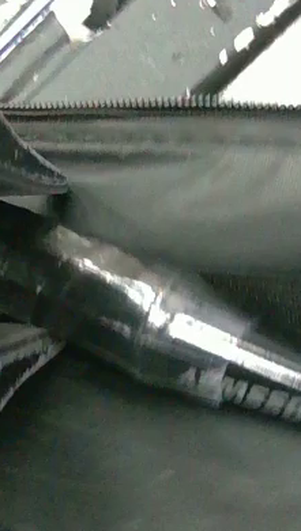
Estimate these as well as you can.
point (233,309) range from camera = 0.132 m
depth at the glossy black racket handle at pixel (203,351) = 0.124 m
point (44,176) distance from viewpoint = 0.119 m
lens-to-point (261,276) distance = 0.140 m
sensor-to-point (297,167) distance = 0.146 m
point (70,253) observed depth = 0.127 m
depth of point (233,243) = 0.142 m
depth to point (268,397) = 0.127 m
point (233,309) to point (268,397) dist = 0.020 m
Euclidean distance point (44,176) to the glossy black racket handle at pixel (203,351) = 0.049 m
